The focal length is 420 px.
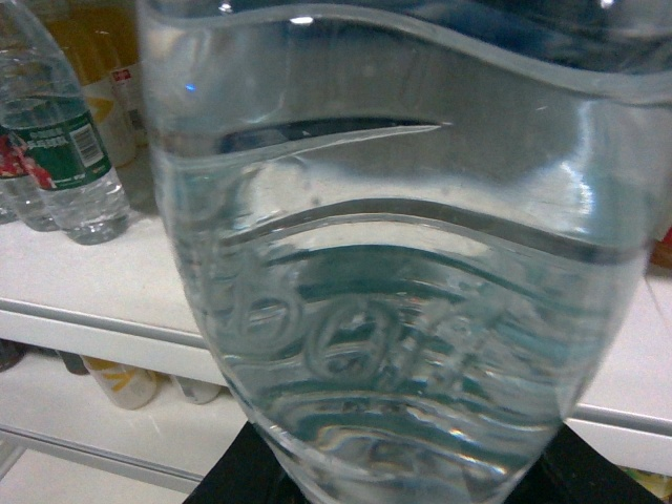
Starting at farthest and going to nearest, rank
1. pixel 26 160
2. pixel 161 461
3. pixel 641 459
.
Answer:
pixel 161 461 → pixel 26 160 → pixel 641 459

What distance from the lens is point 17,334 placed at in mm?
344

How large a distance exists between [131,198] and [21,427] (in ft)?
1.287

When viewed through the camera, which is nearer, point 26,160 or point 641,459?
point 641,459

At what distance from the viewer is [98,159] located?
13.86 inches

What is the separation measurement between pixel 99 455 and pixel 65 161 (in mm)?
412

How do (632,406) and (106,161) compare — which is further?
(106,161)

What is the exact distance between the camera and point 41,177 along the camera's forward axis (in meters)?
0.335

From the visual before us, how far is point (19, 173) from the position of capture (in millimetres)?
362

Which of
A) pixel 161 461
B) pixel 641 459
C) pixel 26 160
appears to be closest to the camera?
pixel 641 459

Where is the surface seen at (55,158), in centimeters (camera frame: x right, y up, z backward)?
(-22.7, 8.2, -32.9)

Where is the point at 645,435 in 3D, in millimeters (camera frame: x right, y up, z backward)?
(171, -99, -238)

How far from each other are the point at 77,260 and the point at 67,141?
109 mm

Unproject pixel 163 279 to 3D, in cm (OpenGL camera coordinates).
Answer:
(-15.1, -1.5, -35.2)

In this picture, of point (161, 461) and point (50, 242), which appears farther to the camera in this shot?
point (161, 461)

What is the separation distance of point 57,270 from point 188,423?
29.5cm

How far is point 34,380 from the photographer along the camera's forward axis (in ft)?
2.098

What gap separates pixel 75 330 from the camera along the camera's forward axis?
0.323 metres

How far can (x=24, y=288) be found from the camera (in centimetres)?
35.4

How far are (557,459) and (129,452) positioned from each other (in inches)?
24.09

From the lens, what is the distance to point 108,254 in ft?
1.256

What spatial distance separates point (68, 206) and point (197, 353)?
18.1cm

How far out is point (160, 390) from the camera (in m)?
0.608
